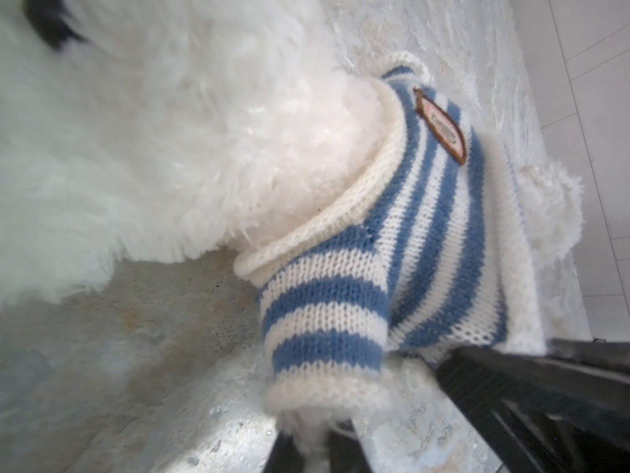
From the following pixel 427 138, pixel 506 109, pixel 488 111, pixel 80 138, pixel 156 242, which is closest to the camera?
pixel 80 138

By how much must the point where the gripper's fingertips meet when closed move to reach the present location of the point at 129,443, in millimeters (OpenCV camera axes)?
(-77, 24, 14)

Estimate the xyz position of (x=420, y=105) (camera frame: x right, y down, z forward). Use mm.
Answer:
(44, -50, 113)

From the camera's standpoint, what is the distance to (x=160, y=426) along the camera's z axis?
0.112 m

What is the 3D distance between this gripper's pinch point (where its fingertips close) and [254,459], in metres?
0.070

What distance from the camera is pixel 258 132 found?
2.83 inches

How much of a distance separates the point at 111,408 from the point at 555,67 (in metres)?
0.813

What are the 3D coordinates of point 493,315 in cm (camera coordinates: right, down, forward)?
(5.3, 2.2, 7.7)

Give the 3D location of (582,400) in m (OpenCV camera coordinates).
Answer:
(0.063, 0.036, 0.060)

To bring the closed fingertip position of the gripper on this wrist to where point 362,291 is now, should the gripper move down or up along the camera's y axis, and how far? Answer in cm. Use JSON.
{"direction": "up", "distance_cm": 4.1}

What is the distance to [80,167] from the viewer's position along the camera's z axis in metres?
0.061

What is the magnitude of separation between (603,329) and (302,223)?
2.386 feet

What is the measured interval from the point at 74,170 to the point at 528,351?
122mm

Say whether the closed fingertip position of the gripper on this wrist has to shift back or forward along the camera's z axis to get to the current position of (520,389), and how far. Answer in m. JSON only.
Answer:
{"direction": "back", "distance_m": 0.024}

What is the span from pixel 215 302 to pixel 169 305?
2.1cm

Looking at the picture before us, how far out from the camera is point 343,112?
0.285 feet

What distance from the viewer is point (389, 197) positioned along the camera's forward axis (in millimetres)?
87

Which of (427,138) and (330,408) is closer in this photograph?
(330,408)

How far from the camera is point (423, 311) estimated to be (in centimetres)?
8.3

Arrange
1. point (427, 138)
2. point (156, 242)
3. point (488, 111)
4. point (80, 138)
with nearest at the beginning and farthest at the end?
point (80, 138) → point (156, 242) → point (427, 138) → point (488, 111)

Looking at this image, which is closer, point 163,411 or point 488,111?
point 163,411

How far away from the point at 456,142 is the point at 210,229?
109mm

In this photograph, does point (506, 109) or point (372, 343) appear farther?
point (506, 109)

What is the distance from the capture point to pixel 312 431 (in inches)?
2.50

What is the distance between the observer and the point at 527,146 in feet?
1.480

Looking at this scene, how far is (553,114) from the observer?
55.1 cm

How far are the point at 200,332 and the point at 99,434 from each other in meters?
0.050
